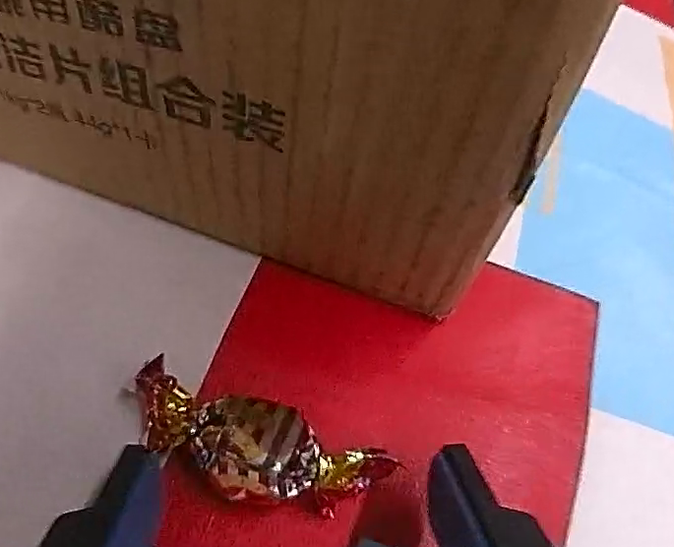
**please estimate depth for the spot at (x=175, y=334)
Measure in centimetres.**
14.8 cm

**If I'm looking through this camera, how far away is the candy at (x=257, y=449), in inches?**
4.7 in

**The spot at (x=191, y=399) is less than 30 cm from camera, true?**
Yes

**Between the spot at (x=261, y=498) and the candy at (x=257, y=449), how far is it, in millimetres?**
11 mm

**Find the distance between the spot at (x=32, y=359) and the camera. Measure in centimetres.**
13.9 cm

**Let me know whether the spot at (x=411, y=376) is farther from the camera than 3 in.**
Yes

